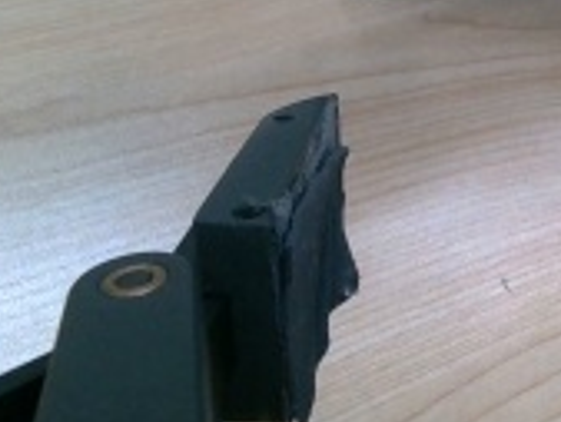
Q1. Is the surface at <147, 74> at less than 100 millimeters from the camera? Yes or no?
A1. No

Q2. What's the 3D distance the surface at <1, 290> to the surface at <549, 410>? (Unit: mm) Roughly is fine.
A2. 131 millimeters

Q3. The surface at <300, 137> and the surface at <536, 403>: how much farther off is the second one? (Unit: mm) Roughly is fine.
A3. 87 millimeters

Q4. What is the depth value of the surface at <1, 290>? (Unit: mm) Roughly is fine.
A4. 171 millimeters

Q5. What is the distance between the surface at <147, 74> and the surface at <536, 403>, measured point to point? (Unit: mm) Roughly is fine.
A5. 129 millimeters

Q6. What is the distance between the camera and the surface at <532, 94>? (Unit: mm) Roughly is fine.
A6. 207 millimeters

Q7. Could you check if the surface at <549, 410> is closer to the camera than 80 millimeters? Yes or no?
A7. No

